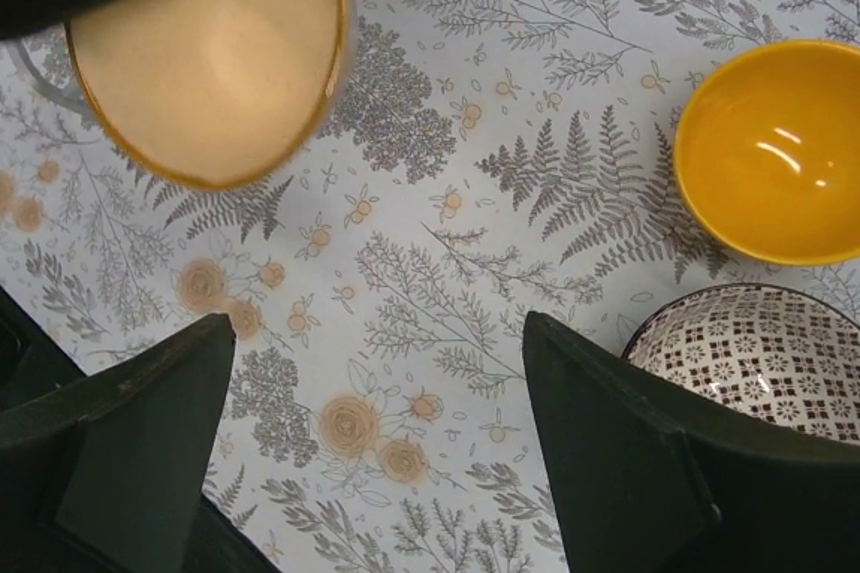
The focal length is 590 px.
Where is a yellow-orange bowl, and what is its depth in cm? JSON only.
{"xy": [768, 132], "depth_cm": 31.4}
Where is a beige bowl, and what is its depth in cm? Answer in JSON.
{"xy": [210, 74], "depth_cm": 22.7}
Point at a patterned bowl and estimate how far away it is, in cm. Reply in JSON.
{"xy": [765, 350], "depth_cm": 29.8}
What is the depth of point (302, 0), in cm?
20.8
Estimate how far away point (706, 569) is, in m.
0.067
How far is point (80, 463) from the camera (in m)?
0.076
